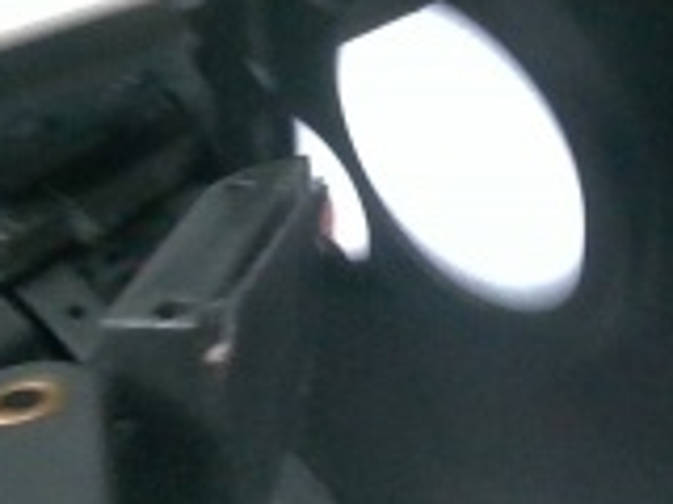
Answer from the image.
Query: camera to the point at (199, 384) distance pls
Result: 7.5 cm
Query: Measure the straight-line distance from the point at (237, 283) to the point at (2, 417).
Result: 2.0 cm
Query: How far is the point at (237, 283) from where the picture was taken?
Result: 7.9 cm
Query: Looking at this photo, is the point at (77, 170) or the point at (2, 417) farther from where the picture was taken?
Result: the point at (77, 170)
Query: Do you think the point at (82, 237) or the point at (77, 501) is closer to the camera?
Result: the point at (77, 501)
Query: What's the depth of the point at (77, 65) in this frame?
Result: 17.7 cm
